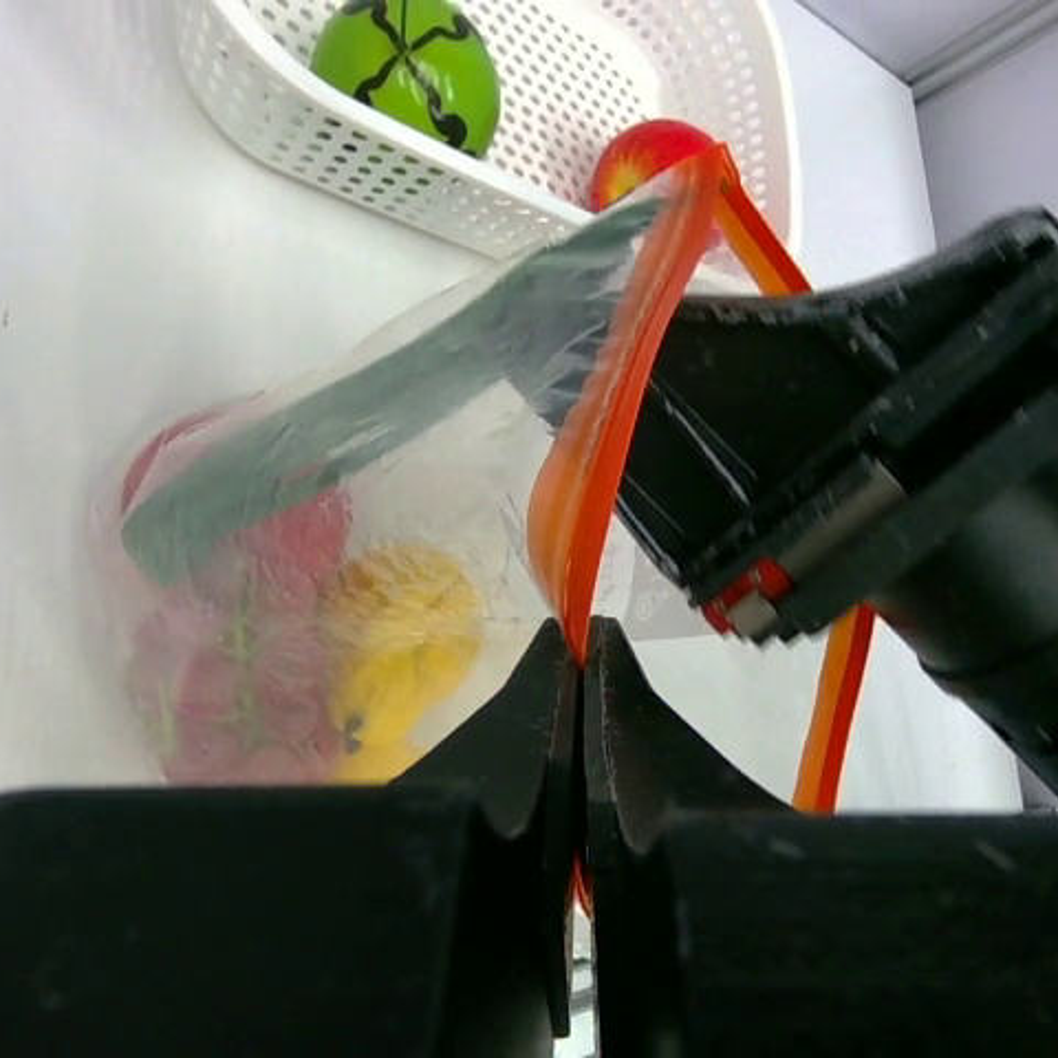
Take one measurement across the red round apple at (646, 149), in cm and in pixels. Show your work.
Physical size ≈ 6.1 cm
Edges: (591, 183), (688, 125)
Apparent size = √((688 - 591)² + (183 - 125)²) = 113 px
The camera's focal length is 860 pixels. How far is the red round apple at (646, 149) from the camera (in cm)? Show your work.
Depth = focal length · physical size / apparent size = 860 · 6.1 / 113 = 46.4 cm
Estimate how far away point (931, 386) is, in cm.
16.2
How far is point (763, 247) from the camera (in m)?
0.190
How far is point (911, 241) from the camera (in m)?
0.791
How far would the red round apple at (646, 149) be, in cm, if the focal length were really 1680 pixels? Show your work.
Depth = focal length · physical size / apparent size = 1680 · 6.1 / 113 = 90.7 cm
